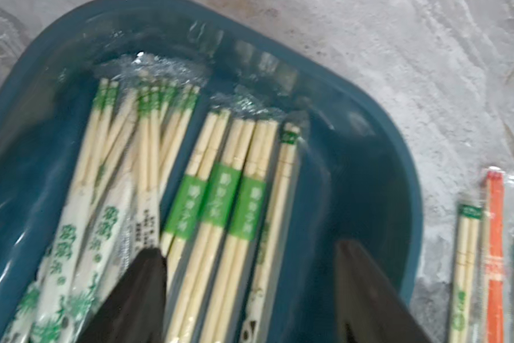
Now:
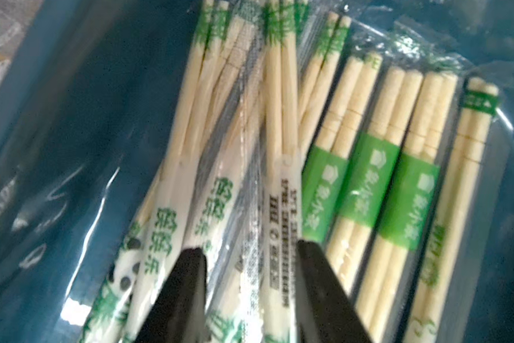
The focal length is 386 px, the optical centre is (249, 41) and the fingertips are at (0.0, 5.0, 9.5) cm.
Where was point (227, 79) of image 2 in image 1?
[119, 132]
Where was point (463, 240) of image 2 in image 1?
[279, 231]
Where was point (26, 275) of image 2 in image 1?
out of view
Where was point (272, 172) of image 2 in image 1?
[138, 205]
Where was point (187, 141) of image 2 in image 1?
[86, 177]
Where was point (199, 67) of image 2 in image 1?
[96, 126]
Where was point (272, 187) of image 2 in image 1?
[138, 215]
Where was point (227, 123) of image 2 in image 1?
[117, 164]
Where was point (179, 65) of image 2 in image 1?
[84, 124]
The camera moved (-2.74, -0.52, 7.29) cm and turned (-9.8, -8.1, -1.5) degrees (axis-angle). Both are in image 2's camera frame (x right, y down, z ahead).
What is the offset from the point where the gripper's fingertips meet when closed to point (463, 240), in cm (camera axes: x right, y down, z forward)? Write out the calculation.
Same point in image 1: (279, 231)
Lens distortion: small
With the camera's turn undone = (279, 231) rotated by (9.8, 8.1, 1.5) degrees = (327, 159)
Disparity in x = 327 − 463 = -136 px
Pixels from centre = 327 − 249 = 78 px
Depth = (focal length × move right − pixels from centre × move ahead) / disparity = (386 × (-2.74) − 78 × 7.29) / (-136) = (-1057.64 − 568.62) / (-136) = -1626.26 / (-136) = 12.0 cm
Right of the camera ≈ 6.7 cm
Down from the camera ≈ 5.8 cm
From the fingertips = (right, down, depth) − fingertips = (6.7, 5.8, 12.0) − (0.0, 5.0, 9.5) = (6.7, 0.8, 2.5) cm
If I closed now, would that point be between the fingertips? no
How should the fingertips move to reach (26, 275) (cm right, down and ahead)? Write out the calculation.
Same point in image 1: out of view, so can't triangulate
Estimated depth ≈ 11.9 cm
Right of the camera ≈ -6.9 cm
Down from the camera ≈ 6.8 cm
From the fingertips = (right, down, depth) − fingertips = (-6.9, 6.8, 11.9) − (0.0, 5.0, 9.5) = (-6.9, 1.8, 2.4) cm
If I closed now, would that point be between the fingertips? no
